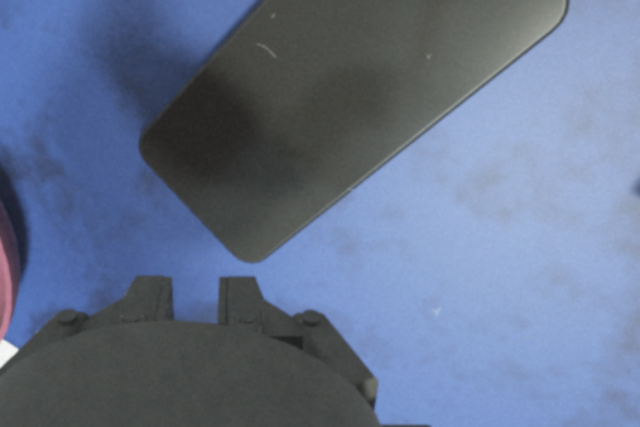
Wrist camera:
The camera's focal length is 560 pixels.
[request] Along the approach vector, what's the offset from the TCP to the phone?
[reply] 7.6 centimetres
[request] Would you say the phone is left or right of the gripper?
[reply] Right
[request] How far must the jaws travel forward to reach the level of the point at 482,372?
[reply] 5.2 centimetres
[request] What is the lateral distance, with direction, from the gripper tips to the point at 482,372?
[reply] 11.5 centimetres right
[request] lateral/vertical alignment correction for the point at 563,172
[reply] 12.8 centimetres right; 1.4 centimetres up
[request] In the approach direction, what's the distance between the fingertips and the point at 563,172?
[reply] 5.6 centimetres
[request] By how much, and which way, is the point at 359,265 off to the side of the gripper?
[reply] 6.3 centimetres right
